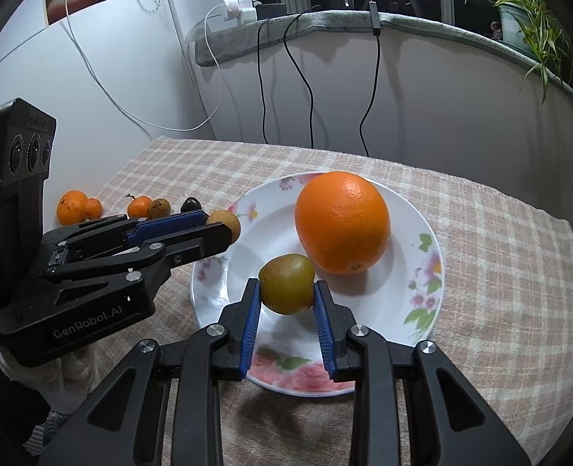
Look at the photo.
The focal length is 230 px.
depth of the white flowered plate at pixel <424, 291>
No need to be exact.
5in
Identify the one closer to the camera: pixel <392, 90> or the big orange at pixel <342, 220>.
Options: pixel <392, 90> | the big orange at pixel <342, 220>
the big orange at pixel <342, 220>
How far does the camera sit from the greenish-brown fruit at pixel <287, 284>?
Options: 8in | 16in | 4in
4in
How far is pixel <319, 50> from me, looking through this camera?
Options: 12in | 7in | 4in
12in
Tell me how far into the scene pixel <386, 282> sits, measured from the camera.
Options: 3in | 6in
6in
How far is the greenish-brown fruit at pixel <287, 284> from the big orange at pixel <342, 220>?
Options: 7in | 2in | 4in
2in
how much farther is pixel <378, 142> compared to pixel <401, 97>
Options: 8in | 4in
4in
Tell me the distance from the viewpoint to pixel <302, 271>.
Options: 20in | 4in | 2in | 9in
4in
